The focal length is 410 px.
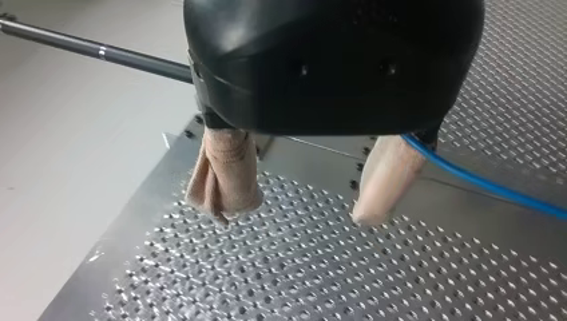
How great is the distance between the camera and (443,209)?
486mm

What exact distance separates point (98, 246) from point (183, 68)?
1.124 ft

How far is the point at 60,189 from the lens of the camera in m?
0.525

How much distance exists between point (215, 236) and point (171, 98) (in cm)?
28.8

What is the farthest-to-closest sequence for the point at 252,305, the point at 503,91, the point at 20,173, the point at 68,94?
the point at 68,94 > the point at 503,91 > the point at 20,173 > the point at 252,305

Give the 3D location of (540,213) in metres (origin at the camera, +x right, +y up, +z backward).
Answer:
(0.297, -0.047, -0.480)

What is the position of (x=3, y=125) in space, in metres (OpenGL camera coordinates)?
(-0.421, 0.071, -0.601)

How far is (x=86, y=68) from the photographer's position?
0.695 meters

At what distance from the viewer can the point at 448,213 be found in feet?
1.584

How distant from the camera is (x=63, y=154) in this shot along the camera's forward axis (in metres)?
0.569

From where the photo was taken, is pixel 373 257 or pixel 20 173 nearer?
pixel 373 257

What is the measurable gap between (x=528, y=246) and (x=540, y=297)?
0.059 metres

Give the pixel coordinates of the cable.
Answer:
[499,190]

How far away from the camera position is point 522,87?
61.6cm

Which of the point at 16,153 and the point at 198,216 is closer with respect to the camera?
the point at 198,216

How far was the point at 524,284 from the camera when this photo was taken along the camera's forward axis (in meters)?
0.428

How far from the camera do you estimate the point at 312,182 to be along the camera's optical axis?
515mm

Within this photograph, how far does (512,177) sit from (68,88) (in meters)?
0.668
